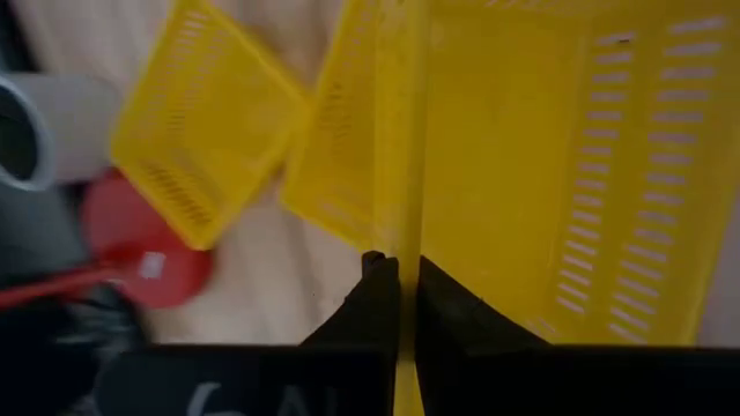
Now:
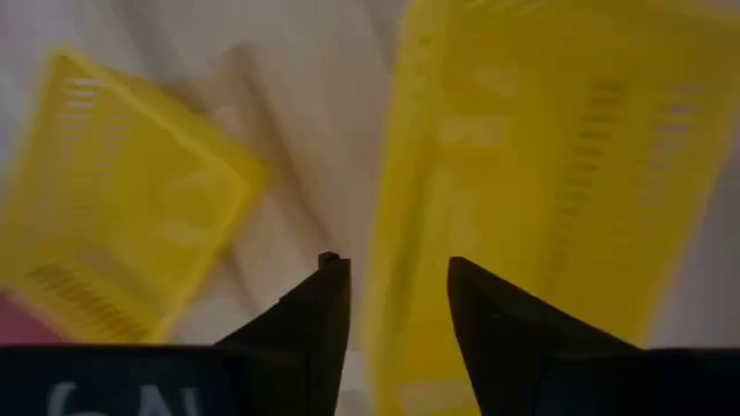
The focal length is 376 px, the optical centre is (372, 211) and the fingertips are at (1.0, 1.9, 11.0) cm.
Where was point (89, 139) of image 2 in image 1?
[192, 61]
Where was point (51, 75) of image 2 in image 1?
[177, 7]
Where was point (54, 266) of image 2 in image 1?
[153, 160]
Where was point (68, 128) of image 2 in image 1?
[181, 51]
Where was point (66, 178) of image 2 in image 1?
[170, 91]
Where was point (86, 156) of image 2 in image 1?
[187, 75]
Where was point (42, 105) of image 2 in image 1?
[167, 29]
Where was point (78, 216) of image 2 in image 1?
[172, 124]
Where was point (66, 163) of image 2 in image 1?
[173, 78]
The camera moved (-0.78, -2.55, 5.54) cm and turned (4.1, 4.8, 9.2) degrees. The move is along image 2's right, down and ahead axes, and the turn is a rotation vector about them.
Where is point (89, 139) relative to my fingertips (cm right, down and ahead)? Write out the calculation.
Same point in image 1: (192, 61)
Lens distortion: small
Without the rotation = (192, 61) rotated by (-4.1, -4.8, -9.2) degrees = (136, 119)
Disparity in x = 136 - 89 = 47 px
Pixels from centre = 136 - 372 = -236 px
Depth = (focal length · move right - pixels from centre · move ahead) / disparity = (376 · (-0.78) - (-236) · 5.54) / 47 = (-293.28 - (-1307.44)) / 47 = 1014.16 / 47 = 21.6 cm
Right of the camera ≈ -16.5 cm
Down from the camera ≈ -4.2 cm
From the fingertips = (right, down, depth) - fingertips = (-16.5, -4.2, 21.6) - (1.0, 1.9, 11.0) = (-17.5, -6.1, 10.6) cm
Between the fingers? no
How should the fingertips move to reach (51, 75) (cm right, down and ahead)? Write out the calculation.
Same point in image 1: (177, 7)
Lens distortion: small
Without the rotation = (177, 7) rotated by (-4.1, -4.8, -9.2) degrees = (113, 67)
Disparity in x = 113 - 51 = 62 px
Pixels from centre = 113 - 372 = -259 px
Depth = (focal length · move right - pixels from centre · move ahead) / disparity = (376 · (-0.78) - (-259) · 5.54) / 62 = (-293.28 - (-1434.86)) / 62 = 1141.58 / 62 = 18.4 cm
Right of the camera ≈ -15.9 cm
Down from the camera ≈ -6.7 cm
From the fingertips = (right, down, depth) - fingertips = (-15.9, -6.7, 18.4) - (1.0, 1.9, 11.0) = (-16.9, -8.6, 7.4) cm
Between the fingers? no
